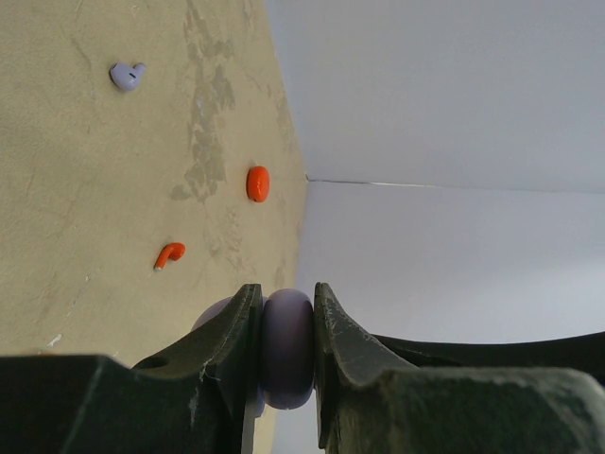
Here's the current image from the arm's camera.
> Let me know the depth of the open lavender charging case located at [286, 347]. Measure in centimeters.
11.6
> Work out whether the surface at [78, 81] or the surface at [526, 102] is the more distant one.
surface at [526, 102]
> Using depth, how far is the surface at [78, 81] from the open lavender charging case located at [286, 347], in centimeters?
18.7
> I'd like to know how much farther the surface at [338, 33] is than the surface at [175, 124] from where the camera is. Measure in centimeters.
26.3
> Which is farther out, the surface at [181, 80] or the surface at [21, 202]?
surface at [181, 80]
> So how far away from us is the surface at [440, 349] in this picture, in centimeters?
15.4
